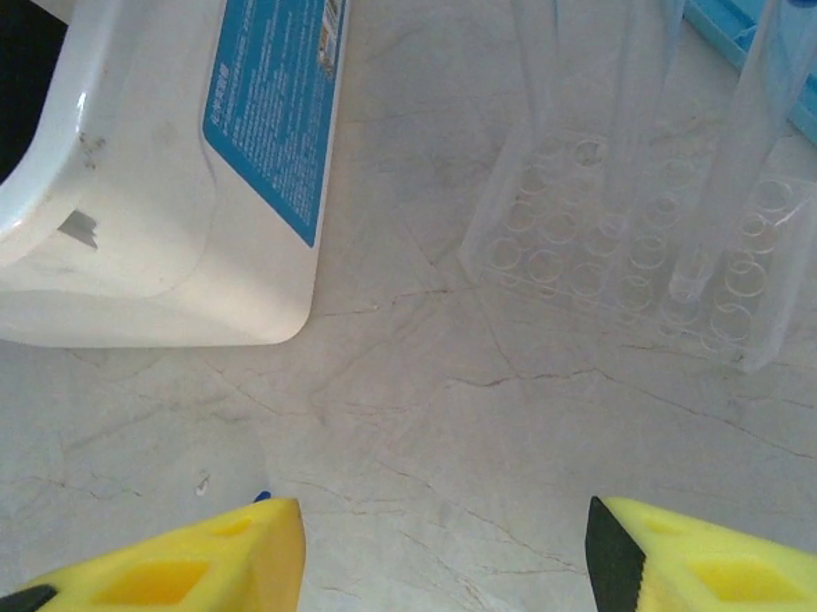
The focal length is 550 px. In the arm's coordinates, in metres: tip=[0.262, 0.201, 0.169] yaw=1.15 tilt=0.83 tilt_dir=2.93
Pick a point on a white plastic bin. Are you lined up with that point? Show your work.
White plastic bin: pixel (164, 194)
Where the gripper would land if lowered straight down: (525, 520)
Gap right in the image ≈ -0.095 m
Gap up in the image ≈ 0.097 m
Image right, in the arm's axes = (cos(yaw), sin(yaw)) = (cos(1.15), sin(1.15)) = (0.408, 0.913)
Image up, in the arm's axes = (-sin(yaw), cos(yaw)) = (-0.913, 0.408)
Move = gap right · image right + gap up · image up = -0.095 · (0.408, 0.913) + 0.097 · (-0.913, 0.408) = (-0.127, -0.047) m
Goal = tip + move = (0.262, 0.201) + (-0.127, -0.047) = (0.135, 0.154) m
Length of the move = √((-0.127)² + (-0.047)²) = 0.135 m
Lined up (within 0.02 m)? 0.135 ≥ 0.02, so no
